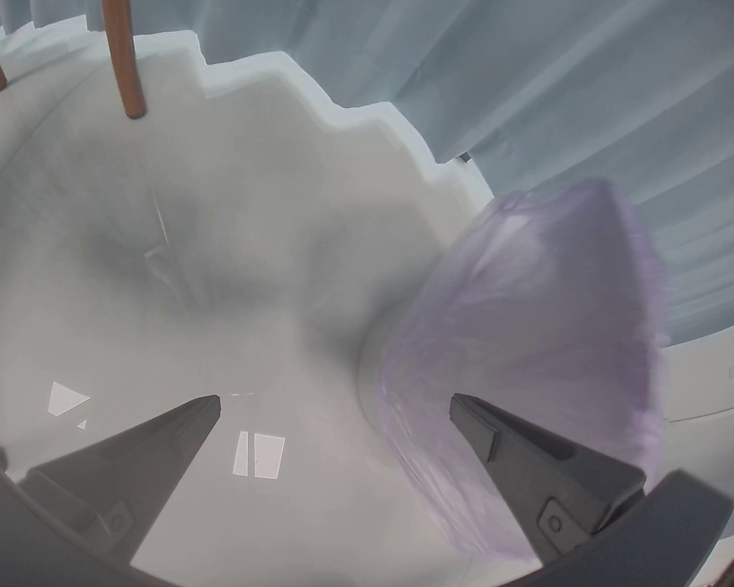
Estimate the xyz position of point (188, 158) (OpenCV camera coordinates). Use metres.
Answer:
(-0.195, -0.151, 0.207)

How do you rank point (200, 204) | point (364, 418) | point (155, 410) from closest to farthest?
point (155, 410) < point (200, 204) < point (364, 418)

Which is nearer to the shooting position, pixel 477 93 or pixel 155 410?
pixel 155 410

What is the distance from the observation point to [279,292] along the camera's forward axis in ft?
0.770

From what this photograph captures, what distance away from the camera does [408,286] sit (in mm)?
327

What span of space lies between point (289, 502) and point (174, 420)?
207 millimetres

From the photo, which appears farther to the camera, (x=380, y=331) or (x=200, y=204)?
(x=380, y=331)

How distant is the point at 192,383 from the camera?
17.4cm

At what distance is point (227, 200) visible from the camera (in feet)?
0.733

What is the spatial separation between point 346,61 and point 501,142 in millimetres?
306

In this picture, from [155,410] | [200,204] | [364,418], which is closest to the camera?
[155,410]

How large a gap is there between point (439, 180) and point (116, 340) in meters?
0.512

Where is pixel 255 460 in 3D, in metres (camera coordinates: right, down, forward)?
(-0.095, 0.154, 0.186)

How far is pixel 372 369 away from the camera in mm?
265

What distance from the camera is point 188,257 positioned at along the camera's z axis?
0.633 feet

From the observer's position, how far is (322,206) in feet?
0.929

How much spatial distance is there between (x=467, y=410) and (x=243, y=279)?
0.694 ft

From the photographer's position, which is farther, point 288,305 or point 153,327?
point 288,305

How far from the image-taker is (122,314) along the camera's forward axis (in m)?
0.152

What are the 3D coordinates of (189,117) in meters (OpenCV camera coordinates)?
(-0.214, -0.219, 0.213)

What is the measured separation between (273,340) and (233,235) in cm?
11.3

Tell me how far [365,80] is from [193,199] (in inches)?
11.15

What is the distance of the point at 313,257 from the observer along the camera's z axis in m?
0.263
